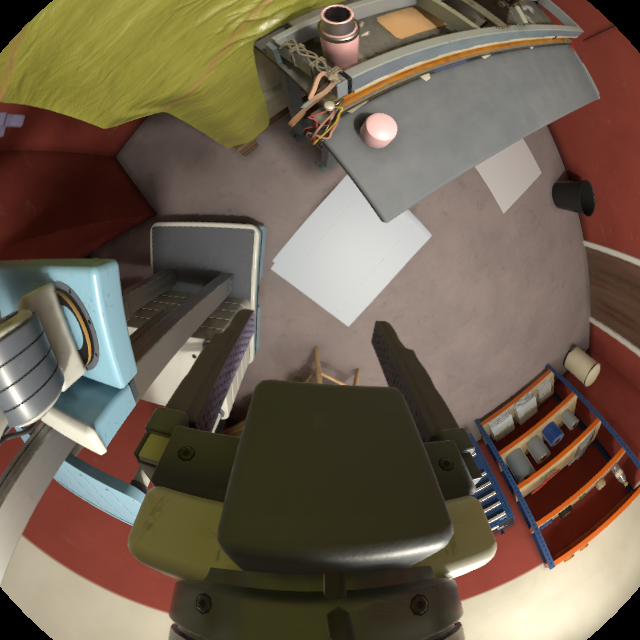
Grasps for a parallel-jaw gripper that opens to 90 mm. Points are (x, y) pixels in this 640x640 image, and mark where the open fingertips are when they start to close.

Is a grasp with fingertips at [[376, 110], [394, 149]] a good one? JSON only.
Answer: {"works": true}

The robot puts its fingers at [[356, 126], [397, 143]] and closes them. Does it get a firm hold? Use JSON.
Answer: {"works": true}

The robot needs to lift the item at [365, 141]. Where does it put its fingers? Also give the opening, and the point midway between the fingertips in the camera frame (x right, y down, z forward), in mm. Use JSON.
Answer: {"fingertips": [[360, 119], [395, 144]], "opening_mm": 81, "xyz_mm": [108, -350, 366]}

